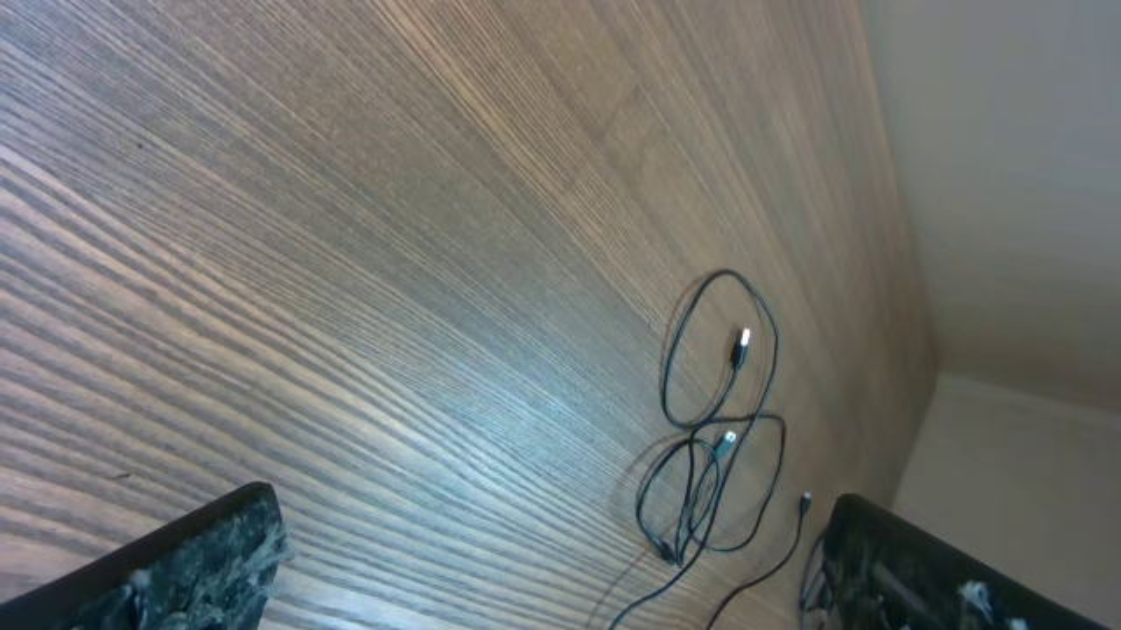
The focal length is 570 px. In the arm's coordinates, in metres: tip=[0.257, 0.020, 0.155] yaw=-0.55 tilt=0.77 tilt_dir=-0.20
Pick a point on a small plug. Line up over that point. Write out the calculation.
Small plug: pixel (745, 335)
Spot straight below the gripper: (261, 329)
Error right in the image ≈ 0.375 m
Error up in the image ≈ -0.063 m
Image right, in the arm's axes = (cos(yaw), sin(yaw)) = (cos(-0.55), sin(-0.55)) = (0.853, -0.523)
Image up, in the arm's axes = (-sin(yaw), cos(yaw)) = (0.523, 0.853)
Move = error right · image right + error up · image up = 0.375 · (0.853, -0.523) + (-0.063) · (0.523, 0.853) = (0.287, -0.250) m
Goal = tip + move = (0.257, 0.020) + (0.287, -0.250) = (0.544, -0.230) m
Length of the move = √(0.287² + (-0.250)²) = 0.381 m
Lined up before the move (within 0.02 m)? 0.381 ≥ 0.02, so no
